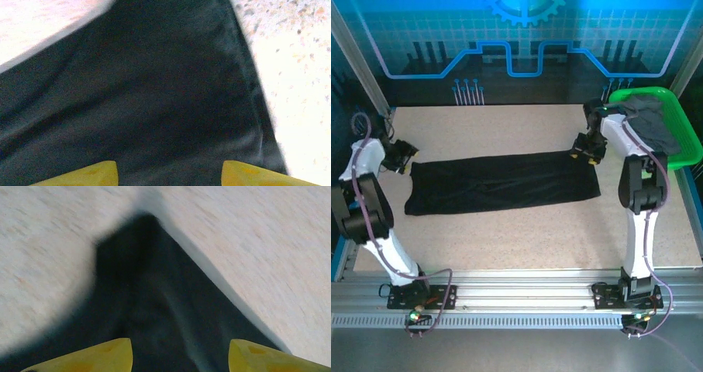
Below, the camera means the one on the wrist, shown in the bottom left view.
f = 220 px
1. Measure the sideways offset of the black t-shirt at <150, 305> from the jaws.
left by 1.0 inches
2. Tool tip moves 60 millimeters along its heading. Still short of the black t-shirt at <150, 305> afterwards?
yes
